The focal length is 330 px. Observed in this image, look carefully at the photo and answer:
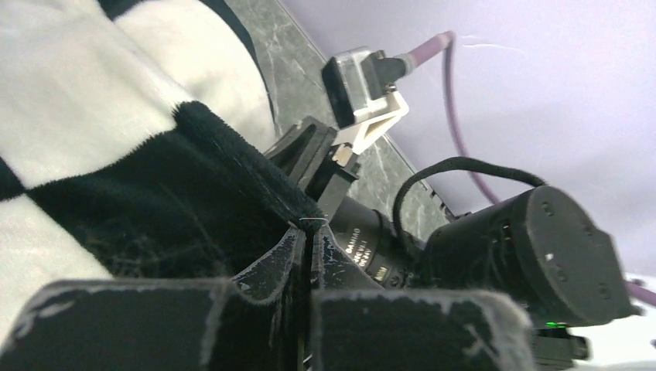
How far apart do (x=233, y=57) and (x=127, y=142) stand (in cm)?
10.5

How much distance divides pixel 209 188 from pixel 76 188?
0.203 ft

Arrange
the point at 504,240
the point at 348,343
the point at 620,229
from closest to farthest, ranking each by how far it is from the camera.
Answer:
the point at 348,343, the point at 504,240, the point at 620,229

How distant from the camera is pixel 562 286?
0.391 ft

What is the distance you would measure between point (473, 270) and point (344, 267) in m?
0.08

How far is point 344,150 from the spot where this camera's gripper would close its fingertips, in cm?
3.9

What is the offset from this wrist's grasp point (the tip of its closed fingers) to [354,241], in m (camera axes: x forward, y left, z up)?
(0.022, -0.020, -0.010)

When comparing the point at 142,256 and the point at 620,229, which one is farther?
the point at 620,229

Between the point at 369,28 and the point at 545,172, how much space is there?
378mm

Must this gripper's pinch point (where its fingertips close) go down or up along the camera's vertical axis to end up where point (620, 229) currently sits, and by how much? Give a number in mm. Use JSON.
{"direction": "down", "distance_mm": 48}

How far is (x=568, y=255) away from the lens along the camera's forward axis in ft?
0.42

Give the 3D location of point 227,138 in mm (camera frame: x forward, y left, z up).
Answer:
(148, 44, 22)

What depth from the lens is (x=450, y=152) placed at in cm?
61.1

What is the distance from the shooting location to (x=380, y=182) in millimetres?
557

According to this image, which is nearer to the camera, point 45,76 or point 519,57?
point 45,76

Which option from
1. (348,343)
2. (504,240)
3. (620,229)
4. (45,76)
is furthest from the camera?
(620,229)

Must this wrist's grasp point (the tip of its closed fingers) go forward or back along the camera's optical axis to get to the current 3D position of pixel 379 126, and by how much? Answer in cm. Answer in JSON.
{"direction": "forward", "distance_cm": 3.8}

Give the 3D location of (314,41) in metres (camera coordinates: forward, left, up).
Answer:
(0.651, 0.025, 0.287)

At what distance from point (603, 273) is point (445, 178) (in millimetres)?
525

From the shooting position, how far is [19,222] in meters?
0.14

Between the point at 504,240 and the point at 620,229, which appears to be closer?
the point at 504,240

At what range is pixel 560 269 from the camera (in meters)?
0.12

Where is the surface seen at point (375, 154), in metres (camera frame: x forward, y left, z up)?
(0.579, -0.084, 0.058)

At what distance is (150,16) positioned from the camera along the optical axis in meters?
0.21

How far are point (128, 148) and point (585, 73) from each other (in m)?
0.53

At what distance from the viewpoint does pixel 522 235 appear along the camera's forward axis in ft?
0.41

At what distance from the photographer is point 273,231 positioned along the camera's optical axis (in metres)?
0.15
